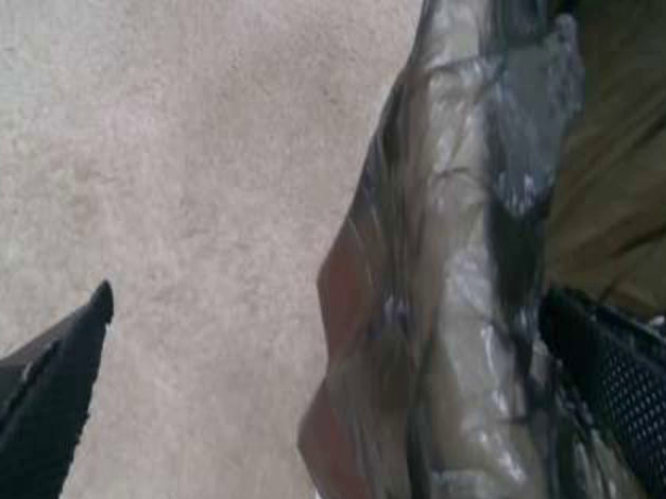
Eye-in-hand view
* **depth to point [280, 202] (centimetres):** 31.4
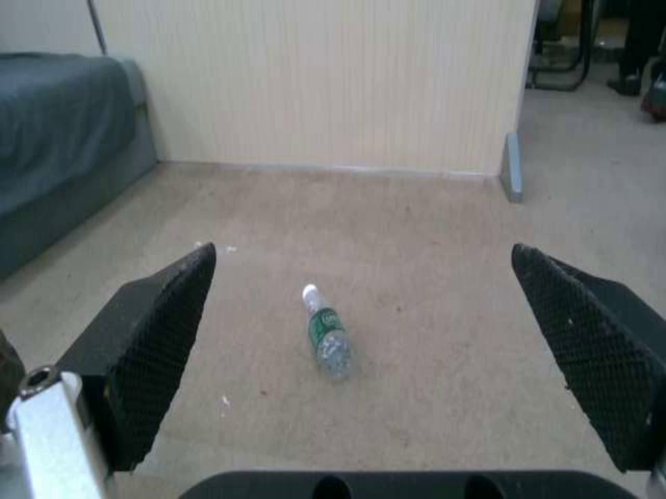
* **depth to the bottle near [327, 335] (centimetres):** 52.1
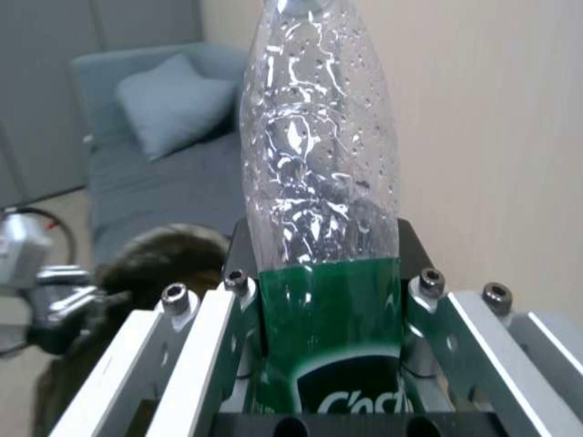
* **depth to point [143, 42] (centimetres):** 171.1
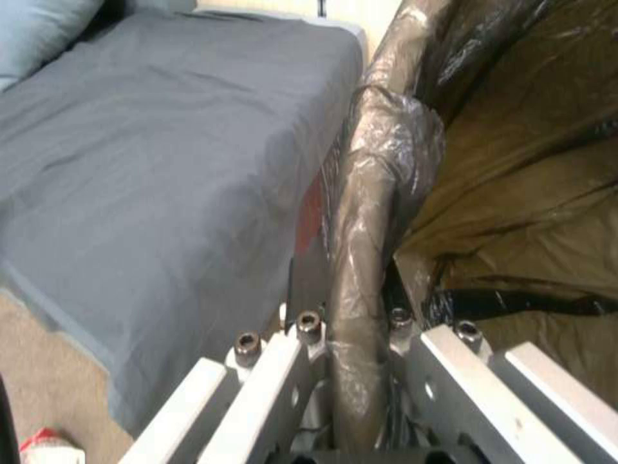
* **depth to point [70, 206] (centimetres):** 39.9
